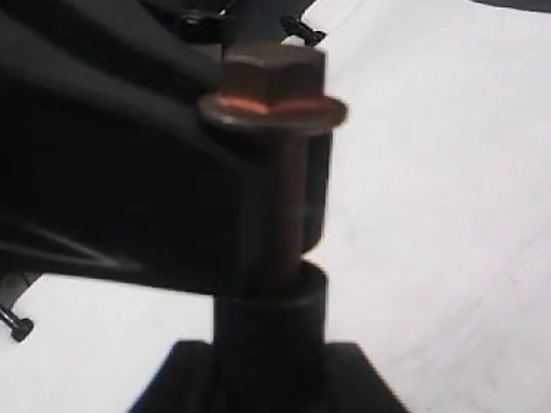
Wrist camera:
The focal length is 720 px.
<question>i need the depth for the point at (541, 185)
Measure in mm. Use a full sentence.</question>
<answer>Seen from the camera, the point at (541, 185) lies at a depth of 468 millimetres.</answer>
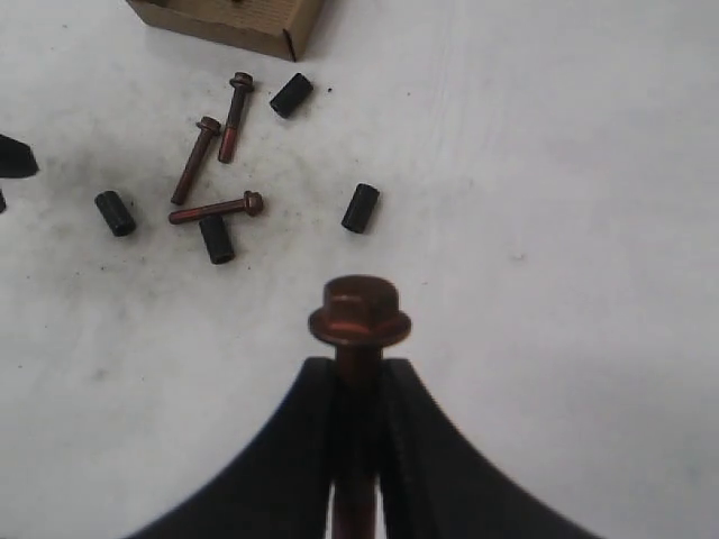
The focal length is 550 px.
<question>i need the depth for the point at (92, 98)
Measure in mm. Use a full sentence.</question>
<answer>Seen from the camera, the point at (92, 98) lies at a depth of 472 millimetres.</answer>
